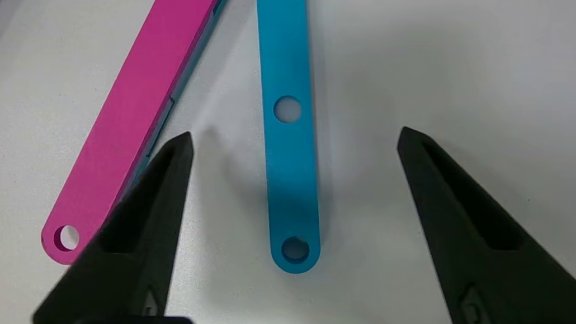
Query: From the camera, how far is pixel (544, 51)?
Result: 13.9cm
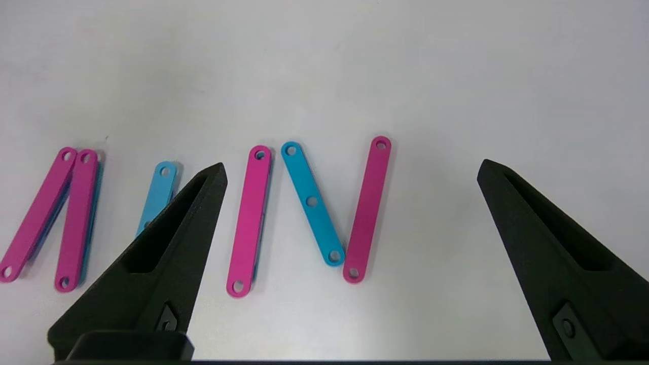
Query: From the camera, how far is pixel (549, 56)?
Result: 30.3cm
